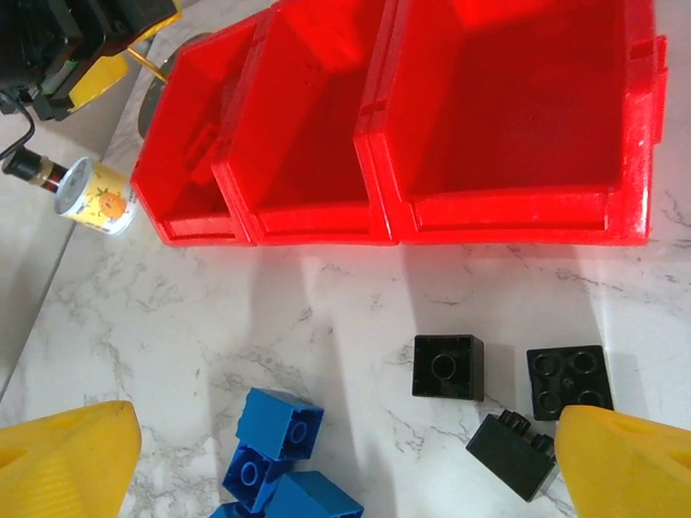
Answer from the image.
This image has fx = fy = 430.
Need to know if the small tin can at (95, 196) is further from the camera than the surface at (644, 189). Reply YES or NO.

YES

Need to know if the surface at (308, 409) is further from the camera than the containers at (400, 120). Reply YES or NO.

YES

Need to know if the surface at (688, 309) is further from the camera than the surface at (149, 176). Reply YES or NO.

NO

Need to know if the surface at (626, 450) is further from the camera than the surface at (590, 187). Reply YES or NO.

NO

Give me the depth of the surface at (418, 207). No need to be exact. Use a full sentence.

The camera sees the surface at (418, 207) at a depth of 229 millimeters.

